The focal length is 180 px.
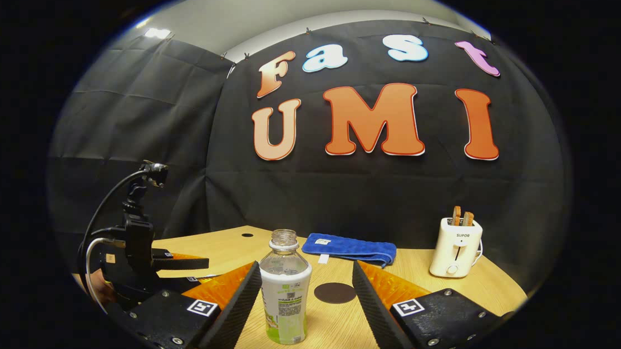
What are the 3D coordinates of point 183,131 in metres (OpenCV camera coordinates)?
(-0.656, -0.269, 0.732)

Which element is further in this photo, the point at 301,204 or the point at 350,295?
the point at 301,204

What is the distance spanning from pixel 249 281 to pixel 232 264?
0.364m

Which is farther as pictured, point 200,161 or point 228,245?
point 200,161

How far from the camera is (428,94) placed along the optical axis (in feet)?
1.443

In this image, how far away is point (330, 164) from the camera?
592 mm

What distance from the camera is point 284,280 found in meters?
0.132

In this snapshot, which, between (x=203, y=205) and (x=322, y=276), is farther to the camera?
(x=203, y=205)

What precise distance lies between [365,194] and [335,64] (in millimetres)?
605

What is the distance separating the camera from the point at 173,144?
2.294ft

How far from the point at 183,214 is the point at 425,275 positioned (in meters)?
1.057

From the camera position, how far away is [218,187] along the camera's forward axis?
765mm

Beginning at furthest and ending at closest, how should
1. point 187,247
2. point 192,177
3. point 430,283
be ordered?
point 192,177 > point 187,247 > point 430,283

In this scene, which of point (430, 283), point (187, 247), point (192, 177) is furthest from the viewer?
point (192, 177)

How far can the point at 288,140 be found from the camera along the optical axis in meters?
0.672

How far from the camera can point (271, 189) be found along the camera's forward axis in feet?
2.300

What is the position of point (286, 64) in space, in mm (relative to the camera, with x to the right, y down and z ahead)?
(-111, -626, 715)

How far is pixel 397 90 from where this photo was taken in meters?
0.489

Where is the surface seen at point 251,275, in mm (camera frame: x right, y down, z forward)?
(-44, 85, 107)

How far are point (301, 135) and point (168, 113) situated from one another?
2.433 ft

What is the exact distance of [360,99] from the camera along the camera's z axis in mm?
550

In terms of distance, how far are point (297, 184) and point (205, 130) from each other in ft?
2.034

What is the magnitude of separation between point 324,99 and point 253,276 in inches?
25.91
